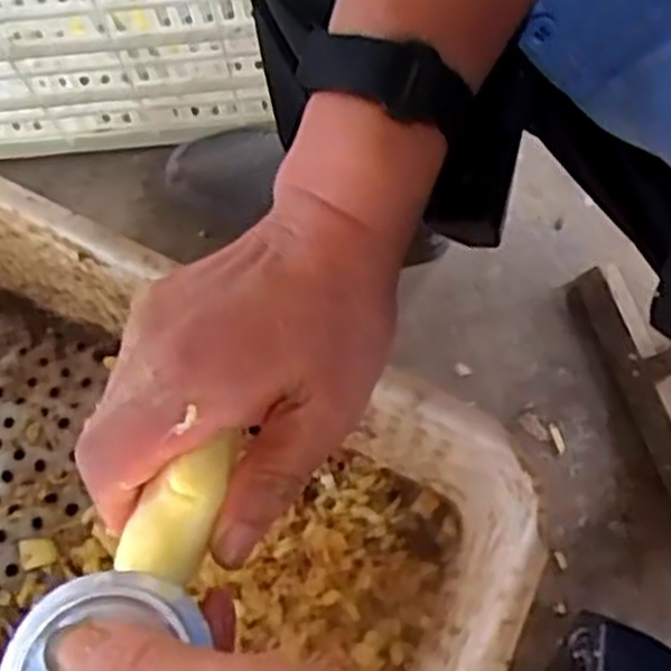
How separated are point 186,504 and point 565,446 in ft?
1.77

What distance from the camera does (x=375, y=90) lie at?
314 millimetres

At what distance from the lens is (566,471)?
0.76m

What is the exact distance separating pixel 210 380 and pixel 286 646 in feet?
1.49

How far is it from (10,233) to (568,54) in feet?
1.16

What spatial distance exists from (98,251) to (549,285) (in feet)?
1.46

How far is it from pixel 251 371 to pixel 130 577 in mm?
72

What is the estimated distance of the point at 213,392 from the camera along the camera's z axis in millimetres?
289

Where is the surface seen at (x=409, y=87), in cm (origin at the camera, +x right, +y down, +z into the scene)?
(2.6, -8.9, 31.0)

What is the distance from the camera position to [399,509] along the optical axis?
74.1 centimetres

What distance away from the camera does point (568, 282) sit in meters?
0.80

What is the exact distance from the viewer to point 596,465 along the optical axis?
76.2 cm

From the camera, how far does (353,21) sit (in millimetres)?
322

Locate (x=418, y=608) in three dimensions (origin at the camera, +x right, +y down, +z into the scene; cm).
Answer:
(6.5, 21.0, 71.4)

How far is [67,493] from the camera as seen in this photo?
737mm

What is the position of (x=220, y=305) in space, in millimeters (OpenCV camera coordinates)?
(-39, -11, 303)

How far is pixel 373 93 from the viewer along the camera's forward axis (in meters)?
0.31
